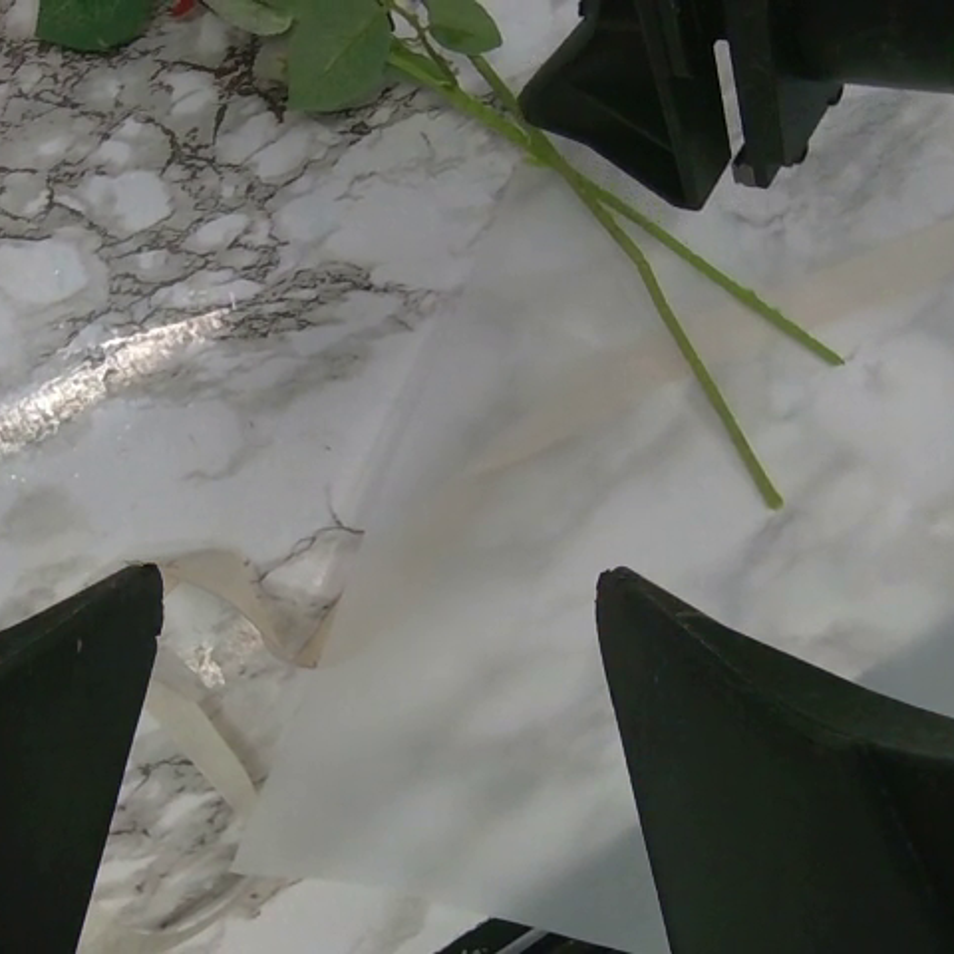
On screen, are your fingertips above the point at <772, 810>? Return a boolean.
true
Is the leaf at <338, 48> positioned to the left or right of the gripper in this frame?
left
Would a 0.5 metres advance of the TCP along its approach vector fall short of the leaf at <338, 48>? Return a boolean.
false
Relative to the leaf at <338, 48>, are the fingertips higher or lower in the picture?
lower
